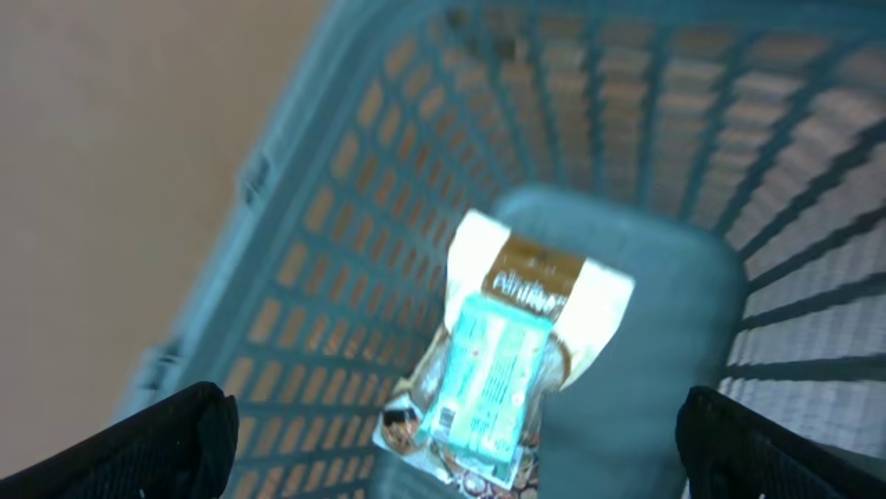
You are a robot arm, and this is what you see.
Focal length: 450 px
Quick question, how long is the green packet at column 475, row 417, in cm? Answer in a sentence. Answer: I make the green packet at column 475, row 417 about 12.5cm.
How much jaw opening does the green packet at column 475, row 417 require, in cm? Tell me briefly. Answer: About 6.7cm across.
